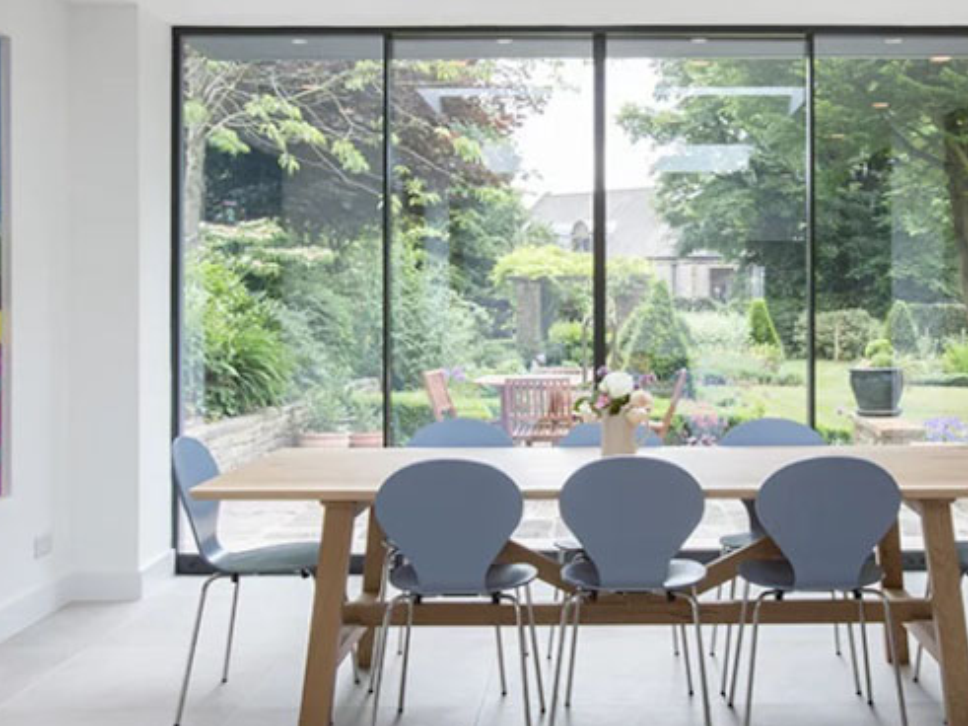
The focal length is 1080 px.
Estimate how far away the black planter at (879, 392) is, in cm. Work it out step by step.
Edge pixels: (850, 386), (903, 386)
Actual size ~ 27.8 cm
Apparent size = 903 - 850 = 53 px
Depth = focal length * actual size / apparent size = 1080 * 27.8 / 53 = 566.5 cm
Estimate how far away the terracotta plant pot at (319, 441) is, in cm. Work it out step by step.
Edge pixels: (296, 440), (349, 440)
Actual size ~ 27.4 cm
Apparent size = 349 - 296 = 53 px
Depth = focal length * actual size / apparent size = 1080 * 27.4 / 53 = 558.3 cm
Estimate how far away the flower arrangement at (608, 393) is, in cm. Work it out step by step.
Edge pixels: (573, 404), (653, 404)
Actual size ~ 28.8 cm
Apparent size = 653 - 573 = 80 px
Depth = focal length * actual size / apparent size = 1080 * 28.8 / 80 = 388.8 cm
